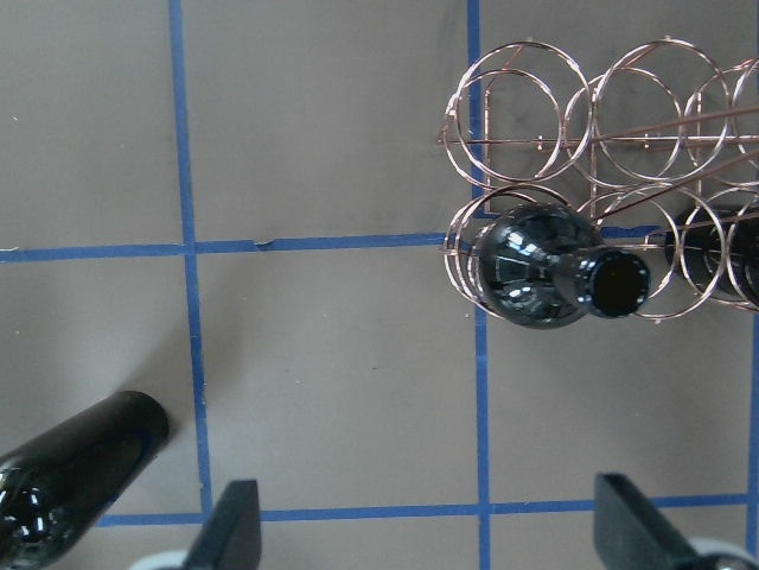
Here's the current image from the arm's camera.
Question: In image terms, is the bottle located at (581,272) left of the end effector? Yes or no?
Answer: No.

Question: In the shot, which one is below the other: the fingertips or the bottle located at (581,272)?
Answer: The fingertips.

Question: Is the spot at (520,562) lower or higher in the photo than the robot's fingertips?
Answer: Lower.

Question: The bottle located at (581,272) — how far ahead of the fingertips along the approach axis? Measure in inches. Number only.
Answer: 2.4

